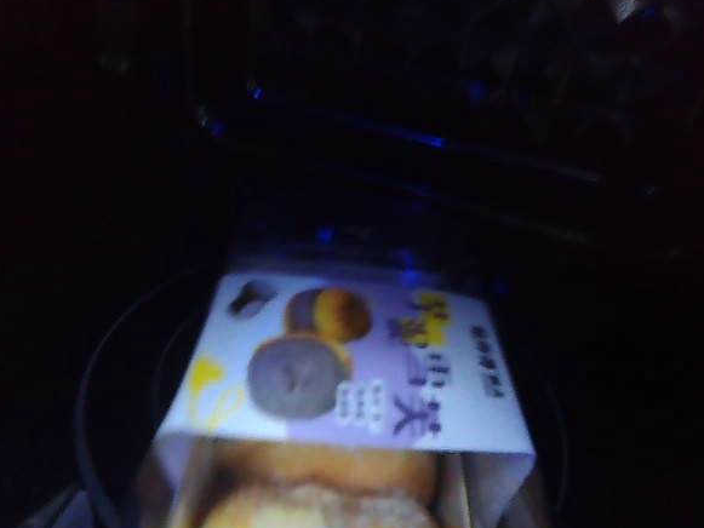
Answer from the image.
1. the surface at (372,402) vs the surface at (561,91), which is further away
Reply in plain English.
I'd go with the surface at (561,91).
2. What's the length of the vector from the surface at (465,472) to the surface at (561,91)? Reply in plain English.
I'd say 258 millimetres.
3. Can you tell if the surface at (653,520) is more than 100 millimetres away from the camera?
Yes
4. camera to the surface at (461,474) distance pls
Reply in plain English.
Roughly 90 millimetres.
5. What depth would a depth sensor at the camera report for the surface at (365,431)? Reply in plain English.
90 millimetres, roughly.
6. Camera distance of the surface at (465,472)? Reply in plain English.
Somewhere near 90 millimetres.
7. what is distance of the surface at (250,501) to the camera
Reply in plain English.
Close to 85 millimetres.
